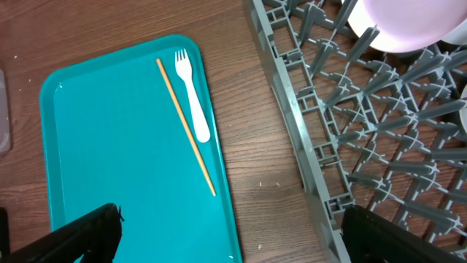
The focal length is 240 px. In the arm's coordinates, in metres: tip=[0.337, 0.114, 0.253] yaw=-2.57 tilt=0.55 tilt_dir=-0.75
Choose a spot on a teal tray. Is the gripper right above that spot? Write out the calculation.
Teal tray: at (110, 161)
Where the gripper would land: (258, 172)
Gap right in the image ≈ -0.246 m
Gap up in the image ≈ 0.015 m
Image right, in the arm's axes = (cos(yaw), sin(yaw)) = (cos(-2.57), sin(-2.57)) = (-0.841, -0.541)
Image up, in the arm's axes = (-sin(yaw), cos(yaw)) = (0.541, -0.841)
Move = gap right × image right + gap up × image up = -0.246 × (-0.841, -0.541) + 0.015 × (0.541, -0.841) = (0.215, 0.120) m
New position = tip + move = (0.337, 0.114) + (0.215, 0.120) = (0.552, 0.234) m
Distance to move = √(0.215² + 0.120²) = 0.246 m
Lined up (within 0.02 m)? 0.246 ≥ 0.02, so no
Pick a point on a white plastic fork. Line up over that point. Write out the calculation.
White plastic fork: at (191, 96)
Where the gripper would land: (258, 172)
Gap right in the image ≈ -0.105 m
Gap up in the image ≈ 0.118 m
Image right, in the arm's axes = (cos(yaw), sin(yaw)) = (cos(-2.57), sin(-2.57)) = (-0.841, -0.541)
Image up, in the arm's axes = (-sin(yaw), cos(yaw)) = (0.541, -0.841)
Move = gap right × image right + gap up × image up = -0.105 × (-0.841, -0.541) + 0.118 × (0.541, -0.841) = (0.152, -0.042) m
New position = tip + move = (0.337, 0.114) + (0.152, -0.042) = (0.489, 0.072) m
Distance to move = √(0.152² + (-0.042)²) = 0.158 m
Lined up before the move (within 0.02 m)? 0.158 ≥ 0.02, so no
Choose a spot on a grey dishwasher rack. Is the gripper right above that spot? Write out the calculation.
Grey dishwasher rack: at (306, 147)
Where the gripper would land: (258, 172)
Gap right in the image ≈ 0.054 m
Gap up in the image ≈ 0.034 m
Image right, in the arm's axes = (cos(yaw), sin(yaw)) = (cos(-2.57), sin(-2.57)) = (-0.841, -0.541)
Image up, in the arm's axes = (-sin(yaw), cos(yaw)) = (0.541, -0.841)
Move = gap right × image right + gap up × image up = 0.054 × (-0.841, -0.541) + 0.034 × (0.541, -0.841) = (-0.027, -0.058) m
New position = tip + move = (0.337, 0.114) + (-0.027, -0.058) = (0.310, 0.056) m
Distance to move = √((-0.027)² + (-0.058)²) = 0.064 m
Lined up (within 0.02 m)? 0.064 ≥ 0.02, so no
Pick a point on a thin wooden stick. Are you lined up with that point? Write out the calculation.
Thin wooden stick: at (186, 127)
Where the gripper would land: (258, 172)
Gap right in the image ≈ -0.113 m
Gap up in the image ≈ 0.069 m
Image right, in the arm's axes = (cos(yaw), sin(yaw)) = (cos(-2.57), sin(-2.57)) = (-0.841, -0.541)
Image up, in the arm's axes = (-sin(yaw), cos(yaw)) = (0.541, -0.841)
Move = gap right × image right + gap up × image up = -0.113 × (-0.841, -0.541) + 0.069 × (0.541, -0.841) = (0.132, 0.003) m
New position = tip + move = (0.337, 0.114) + (0.132, 0.003) = (0.469, 0.117) m
Distance to move = √(0.132² + 0.003²) = 0.132 m
Lined up (within 0.02 m)? 0.132 ≥ 0.02, so no
